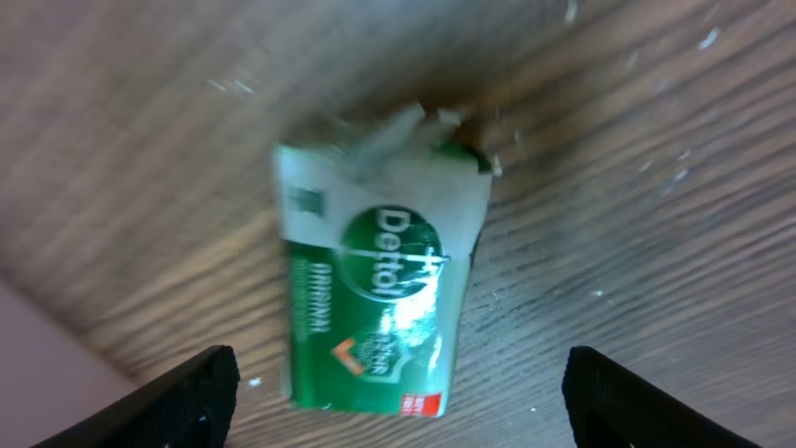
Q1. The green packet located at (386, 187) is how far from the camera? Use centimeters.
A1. Looks like 10.0 cm.

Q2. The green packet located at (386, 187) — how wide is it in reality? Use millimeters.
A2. 50 mm

